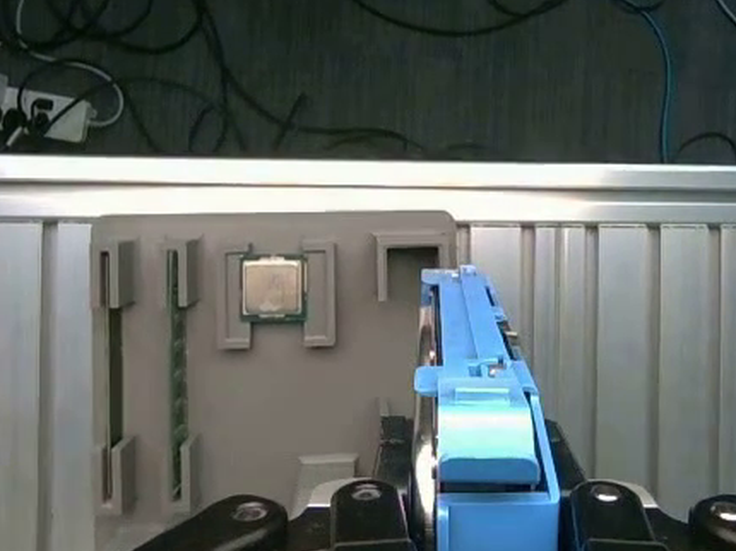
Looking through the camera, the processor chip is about 38 cm away.
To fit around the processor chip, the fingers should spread 3 cm.
